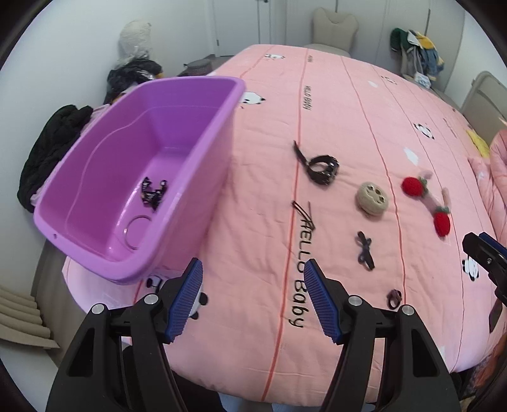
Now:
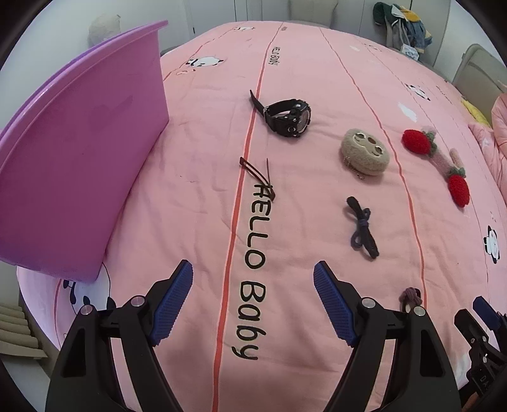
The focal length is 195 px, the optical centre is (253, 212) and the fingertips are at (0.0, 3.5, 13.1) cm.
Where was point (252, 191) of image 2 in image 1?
[300, 224]
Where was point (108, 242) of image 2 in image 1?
[197, 254]
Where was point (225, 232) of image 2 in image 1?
[284, 250]
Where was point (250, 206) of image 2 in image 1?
[299, 234]
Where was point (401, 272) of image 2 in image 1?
[388, 279]
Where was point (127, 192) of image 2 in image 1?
[209, 216]
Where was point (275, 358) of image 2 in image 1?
[313, 327]
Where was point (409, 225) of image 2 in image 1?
[397, 249]
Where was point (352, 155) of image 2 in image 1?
[363, 202]
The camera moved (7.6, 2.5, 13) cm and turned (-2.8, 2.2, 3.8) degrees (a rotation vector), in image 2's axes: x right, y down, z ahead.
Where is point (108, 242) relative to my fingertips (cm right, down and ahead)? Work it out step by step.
Match in image 1: (197, 254)
Lens distortion: too large to triangulate
Depth ≈ 19.1 cm
Right of the camera ≈ -18.2 cm
Down from the camera ≈ 3.8 cm
From the fingertips = (right, down, depth) - fingertips = (-18.2, 3.8, 19.1) - (0.0, 3.5, 13.1) = (-18.2, 0.3, 6.0) cm
If I closed now, would that point be between the fingertips? no
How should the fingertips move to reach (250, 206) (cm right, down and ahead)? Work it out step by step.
Match in image 1: (299, 234)
Lens distortion: small
Corrected for the turn = (299, 234) rotated by (2.8, -2.2, -3.8) degrees = (292, 221)
Disparity in x = 292 - 250 = 42 px
Pixels from centre = 292 - 253 = 39 px
Depth = (focal length × move right - pixels from centre × move ahead) / disparity = (195 × 7.6 - 39 × 13) / 42 = (1482 - 507) / 42 = 975 / 42 = 23.2 cm
Right of the camera = (x - centre x) × depth / focal length = (250 - 253) × 23.2 / 195 = -0.4 cm
Down from the camera = (y - centre y) × depth / focal length = (206 - 212) × 23.2 / 195 = -0.7 cm
From the fingertips = (right, down, depth) - fingertips = (-0.4, -0.7, 23.2) - (0.0, 3.5, 13.1) = (-0.4, -4.2, 10.1) cm
If I closed now, would that point be between the fingertips? no
